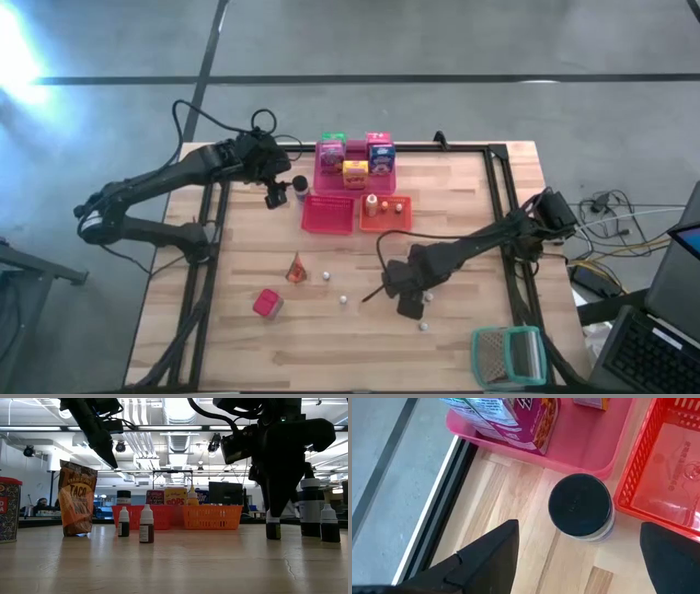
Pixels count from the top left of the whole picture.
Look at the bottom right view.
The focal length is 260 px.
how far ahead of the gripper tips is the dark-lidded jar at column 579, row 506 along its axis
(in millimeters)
Approximately 70 mm.
